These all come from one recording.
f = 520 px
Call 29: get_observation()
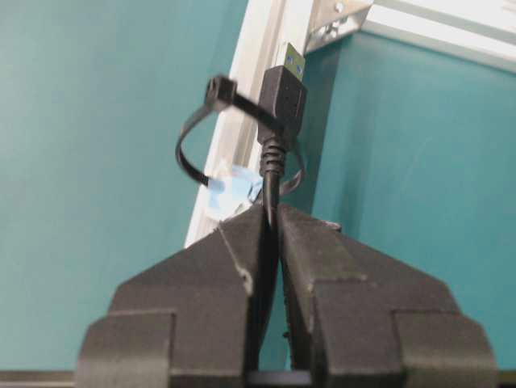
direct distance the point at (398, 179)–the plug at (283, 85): 4.3 inches
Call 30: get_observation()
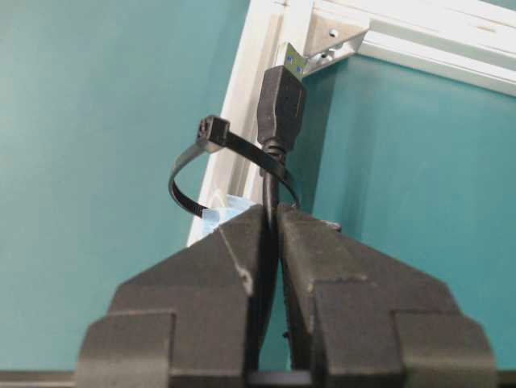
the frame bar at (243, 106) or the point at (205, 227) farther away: The frame bar at (243, 106)
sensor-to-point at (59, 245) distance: 8.5 inches
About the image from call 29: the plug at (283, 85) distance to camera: 6.2 inches
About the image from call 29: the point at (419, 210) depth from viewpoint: 9.5 inches
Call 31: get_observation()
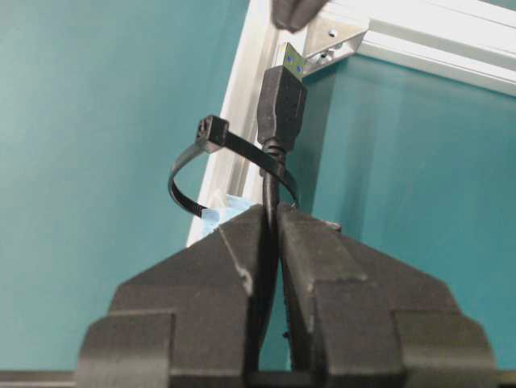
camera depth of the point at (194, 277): 3.8 inches
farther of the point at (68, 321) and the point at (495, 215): The point at (495, 215)
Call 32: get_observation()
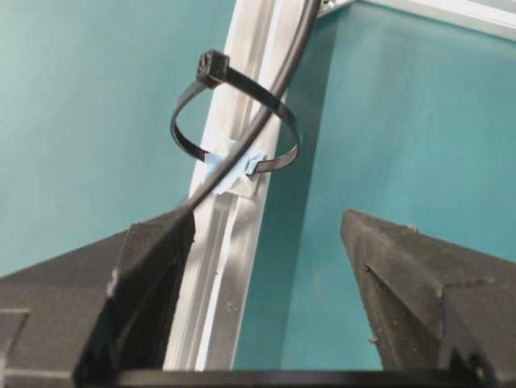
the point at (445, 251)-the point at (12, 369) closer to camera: The point at (12, 369)
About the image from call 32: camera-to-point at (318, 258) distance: 8.8 inches
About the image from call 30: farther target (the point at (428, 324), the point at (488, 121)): The point at (488, 121)
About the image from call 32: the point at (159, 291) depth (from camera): 5.1 inches
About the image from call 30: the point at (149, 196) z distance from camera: 9.0 inches
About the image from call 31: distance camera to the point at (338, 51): 10.0 inches
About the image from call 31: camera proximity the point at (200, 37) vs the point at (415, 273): The point at (415, 273)
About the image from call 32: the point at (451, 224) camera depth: 9.4 inches
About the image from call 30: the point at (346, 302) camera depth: 3.5 inches
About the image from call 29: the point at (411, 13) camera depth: 10.2 inches
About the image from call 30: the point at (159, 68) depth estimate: 10.0 inches
